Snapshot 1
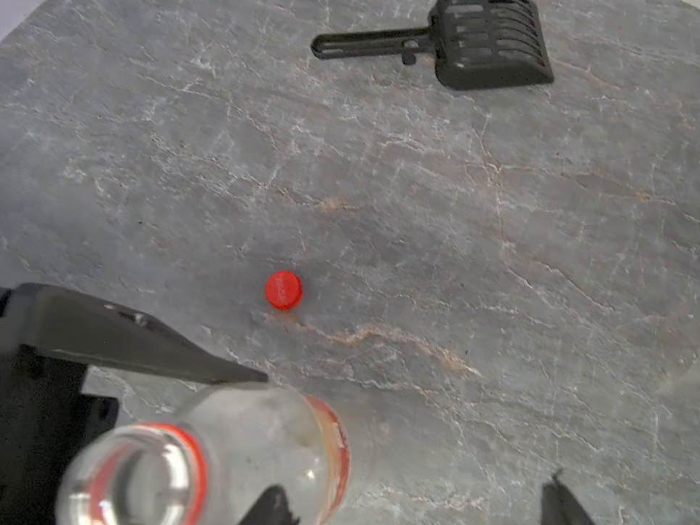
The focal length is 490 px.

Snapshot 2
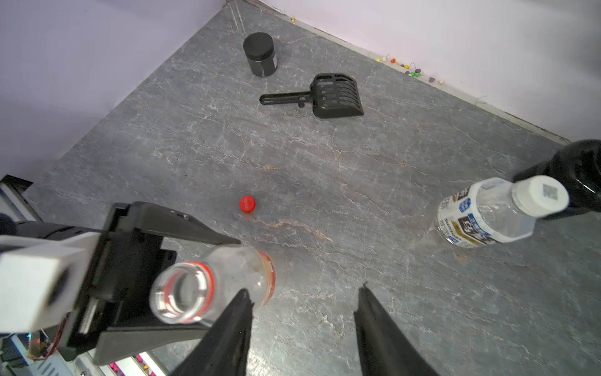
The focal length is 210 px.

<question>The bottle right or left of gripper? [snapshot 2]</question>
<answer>Left.</answer>
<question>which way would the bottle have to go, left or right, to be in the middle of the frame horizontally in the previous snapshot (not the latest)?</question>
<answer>Right.</answer>
